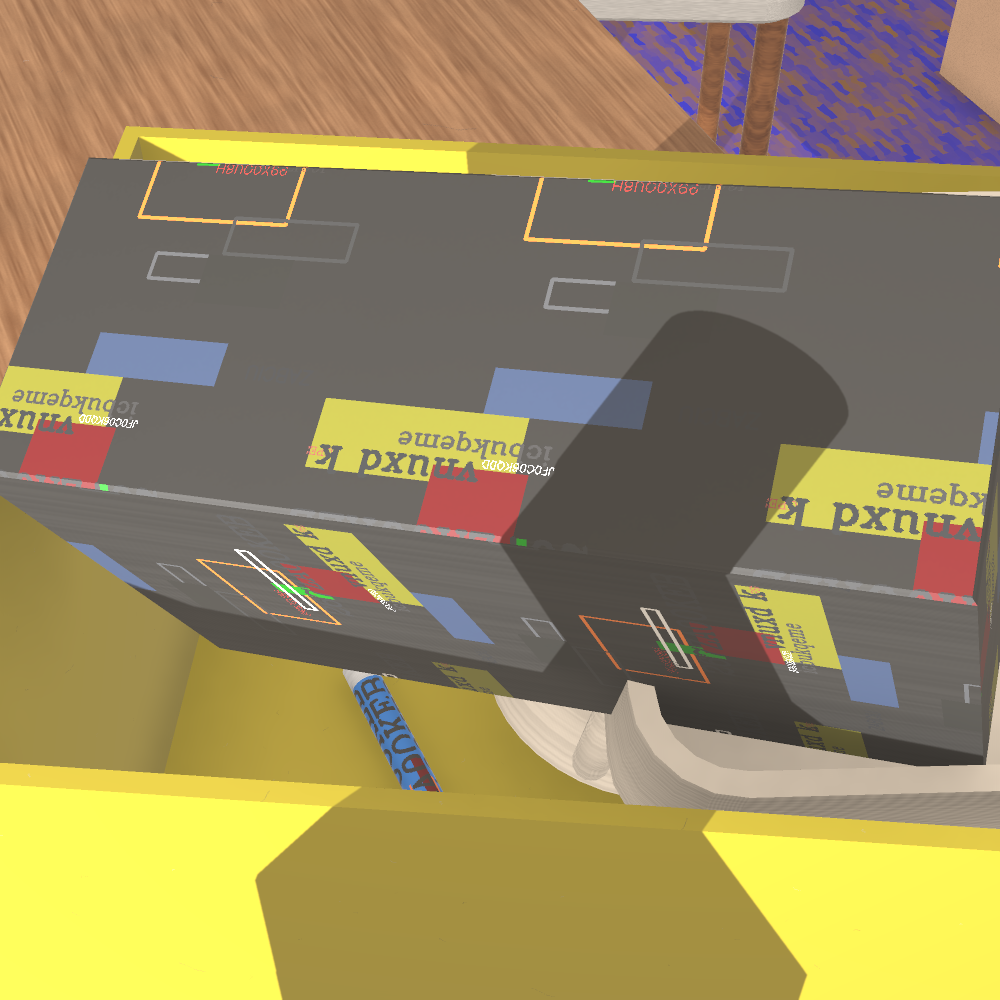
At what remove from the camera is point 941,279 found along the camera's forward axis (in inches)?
9.24

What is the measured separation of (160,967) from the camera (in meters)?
0.323

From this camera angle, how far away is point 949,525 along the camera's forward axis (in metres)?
0.219

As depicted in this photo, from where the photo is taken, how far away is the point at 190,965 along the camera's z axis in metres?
0.322

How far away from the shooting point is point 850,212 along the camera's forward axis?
244 mm

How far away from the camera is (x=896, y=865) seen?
27.1 centimetres

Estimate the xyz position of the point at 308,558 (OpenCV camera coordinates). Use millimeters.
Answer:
(-34, 10, 274)

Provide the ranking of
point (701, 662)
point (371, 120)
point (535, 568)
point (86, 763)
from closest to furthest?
1. point (535, 568)
2. point (701, 662)
3. point (86, 763)
4. point (371, 120)

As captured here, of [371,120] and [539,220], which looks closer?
[539,220]

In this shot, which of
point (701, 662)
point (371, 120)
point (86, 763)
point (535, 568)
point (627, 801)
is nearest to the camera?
point (535, 568)

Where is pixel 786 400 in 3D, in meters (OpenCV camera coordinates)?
(0.043, -0.015, 0.234)

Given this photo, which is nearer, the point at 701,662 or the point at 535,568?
the point at 535,568

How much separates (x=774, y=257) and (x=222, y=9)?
23.51 inches

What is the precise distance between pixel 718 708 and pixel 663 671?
0.87 inches

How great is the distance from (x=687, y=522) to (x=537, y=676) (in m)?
0.092

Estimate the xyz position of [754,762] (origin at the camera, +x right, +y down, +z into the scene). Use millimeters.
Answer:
(56, 57, 338)

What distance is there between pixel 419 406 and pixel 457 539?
0.024 metres

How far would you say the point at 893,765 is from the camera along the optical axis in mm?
338

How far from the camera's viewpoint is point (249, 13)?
2.531 feet

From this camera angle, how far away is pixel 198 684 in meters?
0.491

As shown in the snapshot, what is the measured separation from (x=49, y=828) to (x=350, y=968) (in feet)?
0.235

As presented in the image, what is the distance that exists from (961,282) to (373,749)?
0.939ft
